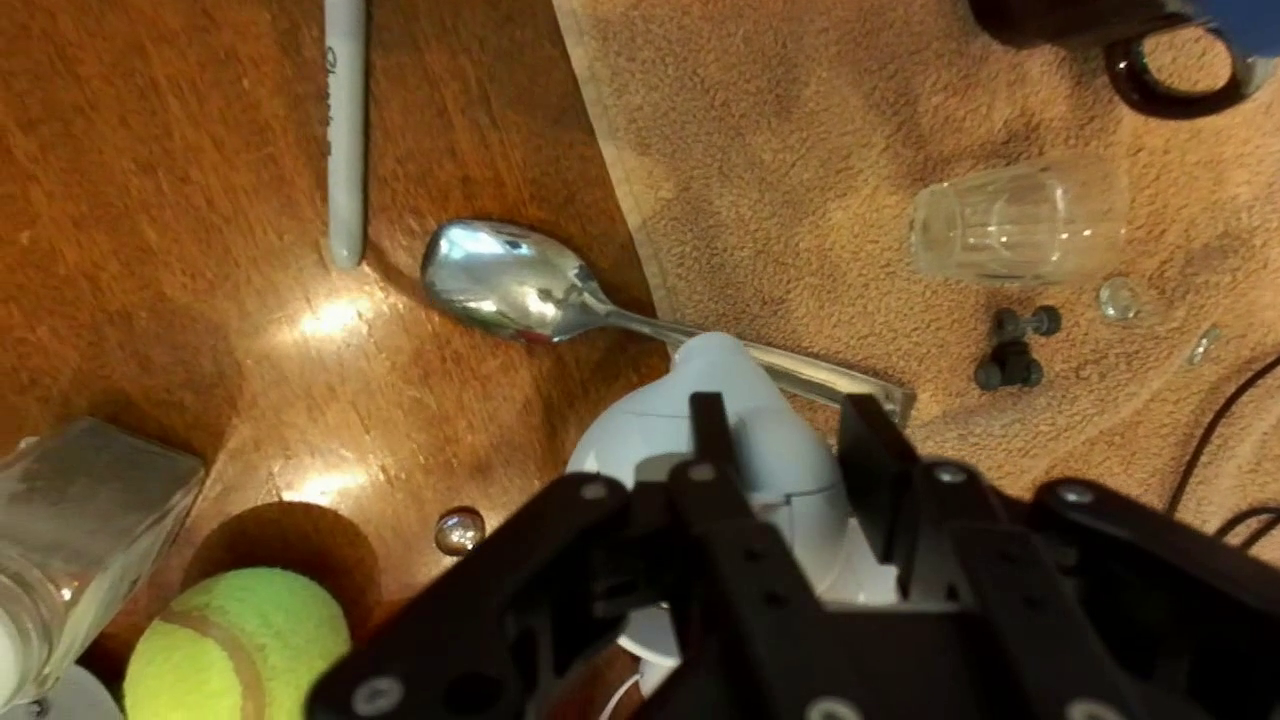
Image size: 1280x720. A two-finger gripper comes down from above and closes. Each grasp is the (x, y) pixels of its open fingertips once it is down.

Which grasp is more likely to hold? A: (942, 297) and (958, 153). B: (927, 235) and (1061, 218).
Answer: A

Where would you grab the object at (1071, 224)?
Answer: [[994, 148], [996, 302]]

